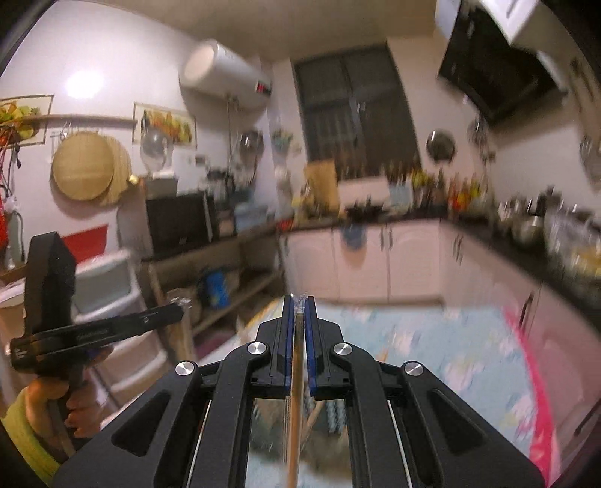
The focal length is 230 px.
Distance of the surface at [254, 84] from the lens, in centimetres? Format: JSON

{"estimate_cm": 156.8}

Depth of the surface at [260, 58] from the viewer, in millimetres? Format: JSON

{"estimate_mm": 1857}

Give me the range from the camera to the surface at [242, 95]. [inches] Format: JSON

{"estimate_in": 64.1}

